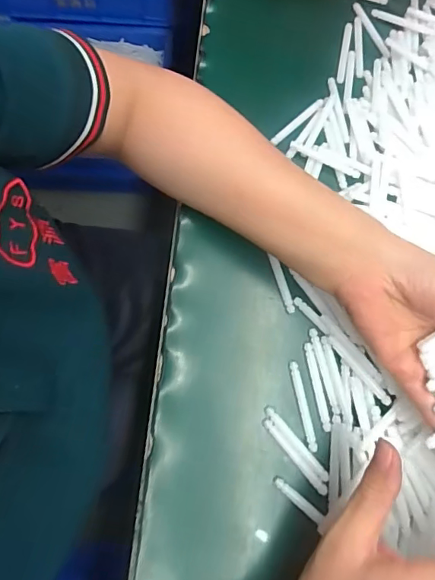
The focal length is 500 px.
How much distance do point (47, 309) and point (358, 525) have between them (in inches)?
7.79

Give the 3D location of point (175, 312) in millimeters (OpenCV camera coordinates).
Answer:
(-29, 13, 357)

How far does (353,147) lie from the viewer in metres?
0.373

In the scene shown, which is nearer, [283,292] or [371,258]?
[371,258]

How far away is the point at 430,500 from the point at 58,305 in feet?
0.853

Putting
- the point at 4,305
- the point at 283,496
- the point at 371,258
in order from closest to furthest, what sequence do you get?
the point at 4,305
the point at 371,258
the point at 283,496

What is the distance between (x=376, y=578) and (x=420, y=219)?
22.8cm

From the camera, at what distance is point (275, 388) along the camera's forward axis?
0.351 m

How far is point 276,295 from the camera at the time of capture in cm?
36.4

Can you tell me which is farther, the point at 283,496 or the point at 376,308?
the point at 283,496

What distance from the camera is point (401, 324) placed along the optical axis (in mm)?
296

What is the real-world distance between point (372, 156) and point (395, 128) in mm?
31

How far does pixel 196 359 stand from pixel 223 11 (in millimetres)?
289

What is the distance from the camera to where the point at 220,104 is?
1.068 ft

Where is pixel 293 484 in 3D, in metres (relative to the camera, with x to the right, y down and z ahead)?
(0.050, 0.123, 0.342)

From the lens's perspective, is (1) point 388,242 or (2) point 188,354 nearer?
(1) point 388,242

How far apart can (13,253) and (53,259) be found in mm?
26

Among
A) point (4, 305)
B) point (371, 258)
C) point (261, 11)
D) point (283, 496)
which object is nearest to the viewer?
point (4, 305)

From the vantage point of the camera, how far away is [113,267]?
1.466 ft

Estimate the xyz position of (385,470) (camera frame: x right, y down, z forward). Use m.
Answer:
(0.088, 0.092, 0.270)

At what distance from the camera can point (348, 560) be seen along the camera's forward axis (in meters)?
0.269

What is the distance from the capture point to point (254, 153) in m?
0.316

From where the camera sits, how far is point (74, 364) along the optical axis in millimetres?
295
